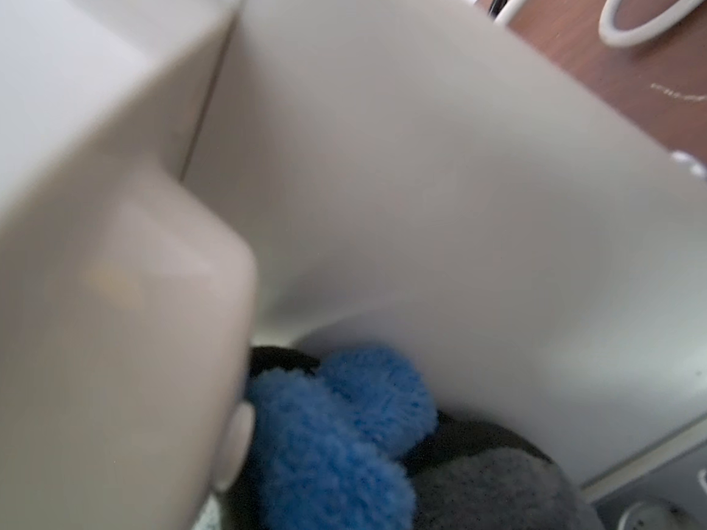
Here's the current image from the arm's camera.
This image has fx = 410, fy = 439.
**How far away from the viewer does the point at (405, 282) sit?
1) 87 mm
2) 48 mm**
1)

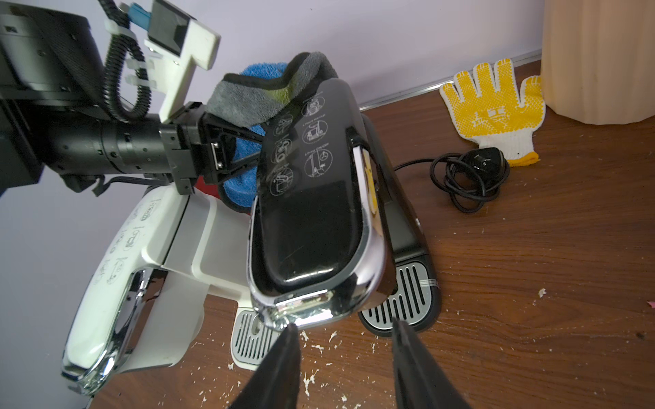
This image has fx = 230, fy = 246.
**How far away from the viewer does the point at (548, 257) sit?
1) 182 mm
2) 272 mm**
2)

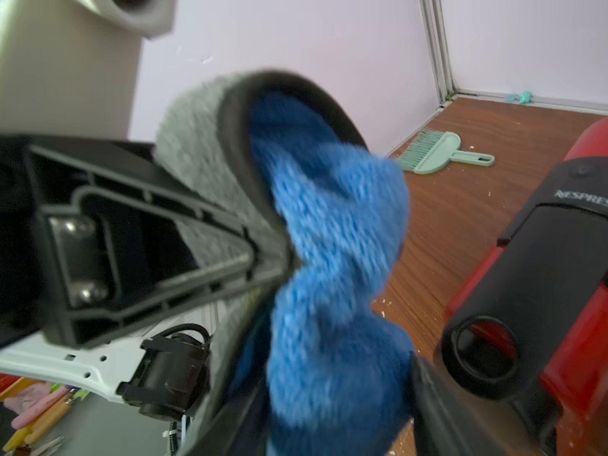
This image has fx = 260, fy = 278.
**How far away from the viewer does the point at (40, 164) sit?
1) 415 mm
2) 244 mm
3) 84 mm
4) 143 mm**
3)

